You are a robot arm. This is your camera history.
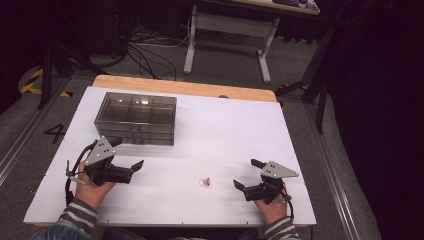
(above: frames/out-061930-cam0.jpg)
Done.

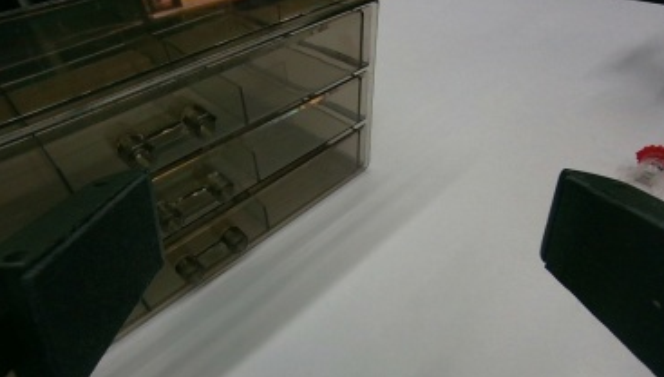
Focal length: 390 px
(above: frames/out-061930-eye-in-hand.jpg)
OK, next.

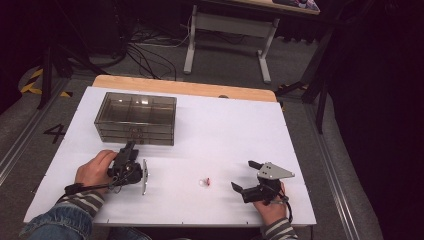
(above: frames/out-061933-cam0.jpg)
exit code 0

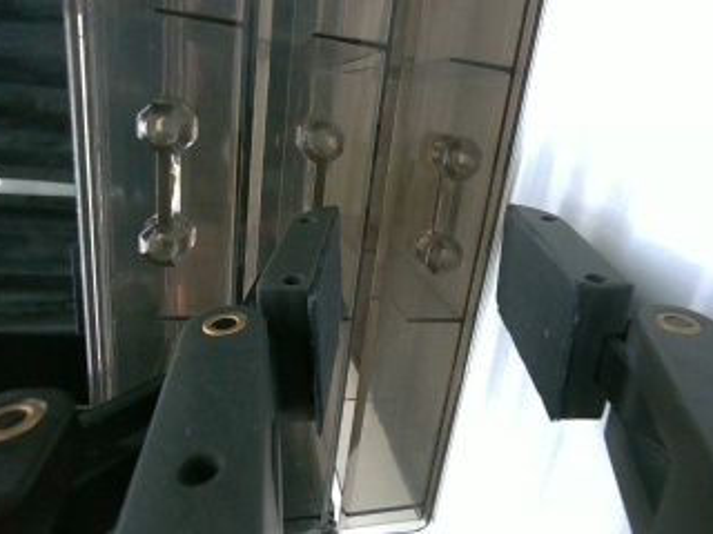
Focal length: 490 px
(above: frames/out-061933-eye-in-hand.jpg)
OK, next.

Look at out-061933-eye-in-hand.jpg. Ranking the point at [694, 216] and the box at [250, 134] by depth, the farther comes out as the box at [250, 134].
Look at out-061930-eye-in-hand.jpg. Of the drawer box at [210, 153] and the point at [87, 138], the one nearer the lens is the point at [87, 138].
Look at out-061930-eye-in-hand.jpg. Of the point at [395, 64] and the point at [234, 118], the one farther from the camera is the point at [395, 64].
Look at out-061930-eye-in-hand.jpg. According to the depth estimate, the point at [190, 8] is 249 millimetres from the camera.
